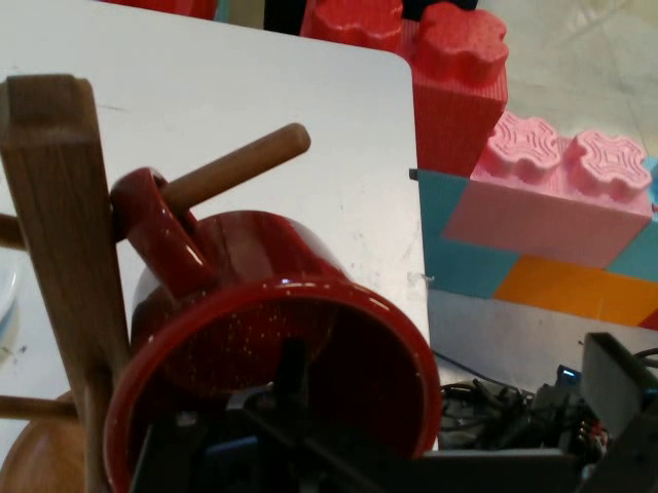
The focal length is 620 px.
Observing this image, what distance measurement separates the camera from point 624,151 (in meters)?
0.973

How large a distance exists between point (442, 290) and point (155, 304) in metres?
1.032

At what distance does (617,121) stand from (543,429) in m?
1.240

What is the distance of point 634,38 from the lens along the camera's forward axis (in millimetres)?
1976

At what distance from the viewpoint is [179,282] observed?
0.170m

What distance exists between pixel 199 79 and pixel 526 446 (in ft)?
1.863

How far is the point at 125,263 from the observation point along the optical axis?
0.488 m

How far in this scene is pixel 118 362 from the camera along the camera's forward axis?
215mm

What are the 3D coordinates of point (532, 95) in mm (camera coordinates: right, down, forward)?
(556, -416, 1721)

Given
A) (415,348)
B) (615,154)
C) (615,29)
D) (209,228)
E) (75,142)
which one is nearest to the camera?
(75,142)

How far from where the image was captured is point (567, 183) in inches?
37.51

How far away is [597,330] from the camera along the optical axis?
1.191 m

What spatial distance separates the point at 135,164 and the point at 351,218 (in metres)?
0.195

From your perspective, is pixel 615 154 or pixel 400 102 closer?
pixel 400 102

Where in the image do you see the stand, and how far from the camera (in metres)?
(56, 256), 0.168 metres

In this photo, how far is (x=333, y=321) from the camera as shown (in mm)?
256

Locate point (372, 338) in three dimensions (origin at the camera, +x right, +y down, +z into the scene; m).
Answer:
(0.015, 0.033, 0.224)

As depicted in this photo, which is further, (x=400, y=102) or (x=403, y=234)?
(x=400, y=102)
